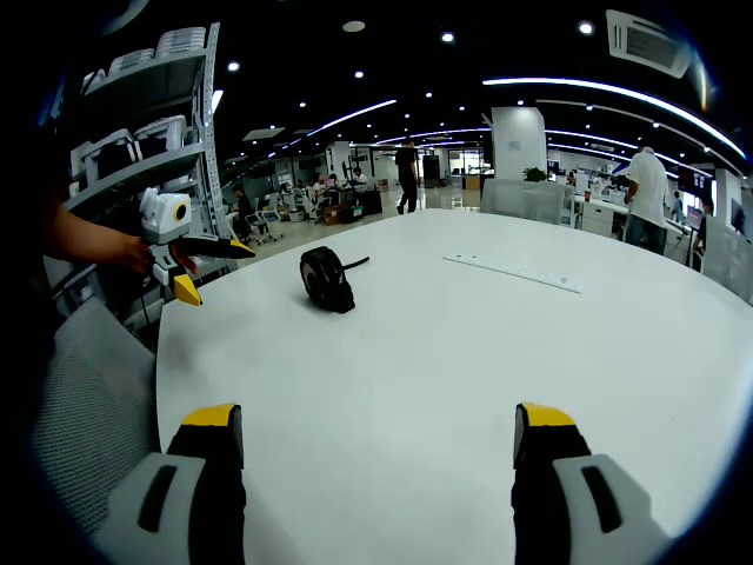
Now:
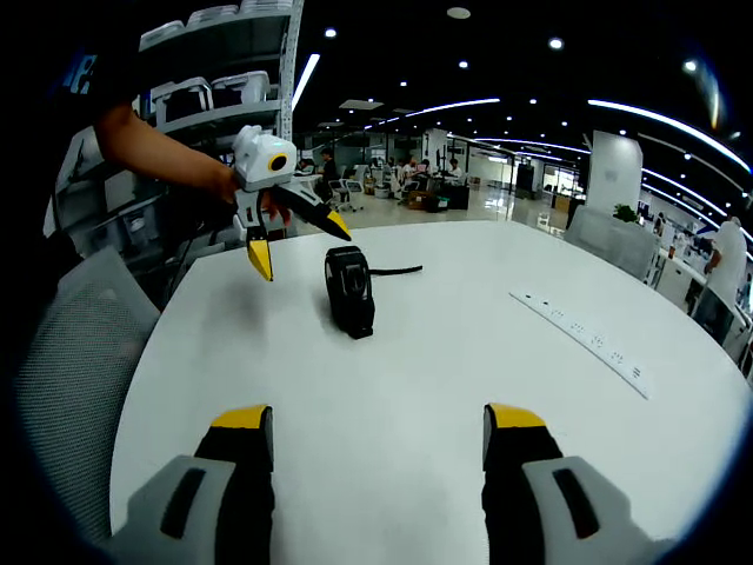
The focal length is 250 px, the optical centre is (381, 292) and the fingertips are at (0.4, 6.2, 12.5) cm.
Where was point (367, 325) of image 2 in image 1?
[349, 301]
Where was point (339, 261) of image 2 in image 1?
[316, 258]
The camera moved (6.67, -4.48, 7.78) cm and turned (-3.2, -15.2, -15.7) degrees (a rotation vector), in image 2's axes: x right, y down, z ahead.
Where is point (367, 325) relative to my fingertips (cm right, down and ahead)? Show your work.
In image 1: (349, 301)
Lens distortion: small
Corrected for the turn = (349, 301) rotated by (3.2, 15.2, 15.7) degrees = (416, 287)
Parallax in x = 416 - 367 = 49 px
Pixels from centre = 416 - 381 = 35 px
Depth = (focal length · move right - pixels from centre · move ahead) / parallax = (250 · 6.67 - 35 · 7.78) / 49 = (1667.5 - 272.3) / 49 = 1395.2 / 49 = 28.5 cm
Right of the camera = (x - centre x) · depth / focal length = (367 - 381) · 28.5 / 250 = -1.6 cm
Down from the camera = (y - centre y) · depth / focal length = (325 - 292) · 28.5 / 250 = 3.8 cm
From the fingertips = (right, down, depth) - fingertips = (-1.6, 3.8, 28.5) - (0.4, 6.2, 12.5) = (-2.0, -2.4, 16.0) cm
Is that point where the fingertips would close? no
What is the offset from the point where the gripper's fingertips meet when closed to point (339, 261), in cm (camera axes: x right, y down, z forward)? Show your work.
In image 1: (316, 258)
Lens distortion: small
Corrected for the turn = (316, 258) rotated by (3.2, 15.2, 15.7) degrees = (396, 238)
Parallax in x = 396 - 339 = 57 px
Pixels from centre = 396 - 381 = 15 px
Depth = (focal length · move right - pixels from centre · move ahead) / parallax = (250 · 6.67 - 15 · 7.78) / 57 = (1667.5 - 116.7) / 57 = 1550.8 / 57 = 27.2 cm
Right of the camera = (x - centre x) · depth / focal length = (339 - 381) · 27.2 / 250 = -4.6 cm
Down from the camera = (y - centre y) · depth / focal length = (261 - 292) · 27.2 / 250 = -3.4 cm
From the fingertips = (right, down, depth) - fingertips = (-4.6, -3.4, 27.2) - (0.4, 6.2, 12.5) = (-5.0, -9.6, 14.7) cm
Is that point where the fingertips would close? no
